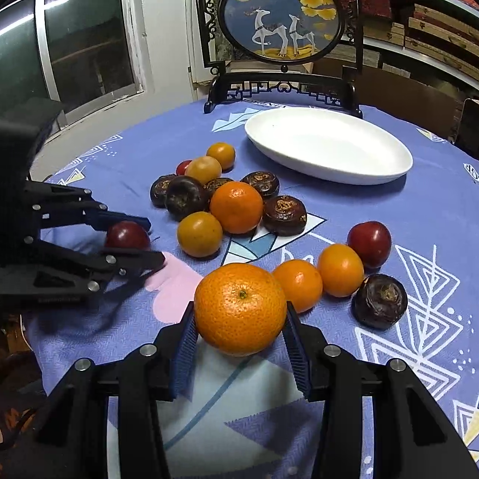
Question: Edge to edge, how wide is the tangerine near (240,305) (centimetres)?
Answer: approx. 4.2 cm

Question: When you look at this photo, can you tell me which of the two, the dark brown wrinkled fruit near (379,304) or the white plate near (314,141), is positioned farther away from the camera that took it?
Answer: the white plate

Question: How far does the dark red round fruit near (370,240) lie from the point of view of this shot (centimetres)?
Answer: approx. 15.2 cm

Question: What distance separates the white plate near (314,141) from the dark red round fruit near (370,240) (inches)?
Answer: approx. 9.3 in

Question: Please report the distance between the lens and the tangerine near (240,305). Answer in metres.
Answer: approx. 0.094 m

